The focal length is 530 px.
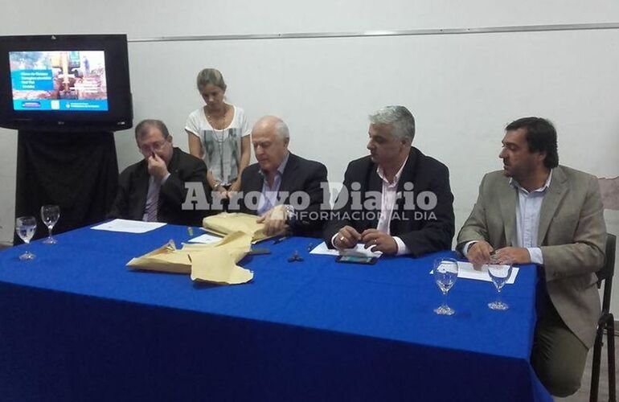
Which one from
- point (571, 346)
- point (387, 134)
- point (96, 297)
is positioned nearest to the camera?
point (96, 297)

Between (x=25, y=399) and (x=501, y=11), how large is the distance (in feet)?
9.90

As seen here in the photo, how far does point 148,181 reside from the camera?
294 centimetres

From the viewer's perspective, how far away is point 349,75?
348 centimetres

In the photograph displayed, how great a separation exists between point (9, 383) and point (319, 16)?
2697 mm

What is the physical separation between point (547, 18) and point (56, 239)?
281cm

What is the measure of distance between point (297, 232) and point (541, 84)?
172 centimetres

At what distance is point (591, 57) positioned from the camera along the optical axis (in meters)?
2.98

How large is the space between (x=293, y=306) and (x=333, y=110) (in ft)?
7.45

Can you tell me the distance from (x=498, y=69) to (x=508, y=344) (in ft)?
7.61

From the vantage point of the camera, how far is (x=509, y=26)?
310cm

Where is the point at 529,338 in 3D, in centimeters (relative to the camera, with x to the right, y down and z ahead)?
(53, 33, 130)

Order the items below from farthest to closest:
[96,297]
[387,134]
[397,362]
1. [387,134]
2. [96,297]
3. [397,362]

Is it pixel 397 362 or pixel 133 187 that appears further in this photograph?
pixel 133 187

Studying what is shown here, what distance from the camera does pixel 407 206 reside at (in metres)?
2.28

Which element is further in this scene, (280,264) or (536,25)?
(536,25)

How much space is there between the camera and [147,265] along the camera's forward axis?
5.97ft

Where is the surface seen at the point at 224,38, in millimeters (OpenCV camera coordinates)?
(-593, -1139, 3736)

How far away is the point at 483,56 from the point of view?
125 inches

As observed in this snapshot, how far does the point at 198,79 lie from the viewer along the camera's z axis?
3445mm

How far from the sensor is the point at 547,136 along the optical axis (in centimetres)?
202

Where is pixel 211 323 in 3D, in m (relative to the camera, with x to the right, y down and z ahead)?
(-0.27, 0.34, 1.47)

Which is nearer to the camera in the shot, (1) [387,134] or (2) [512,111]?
(1) [387,134]
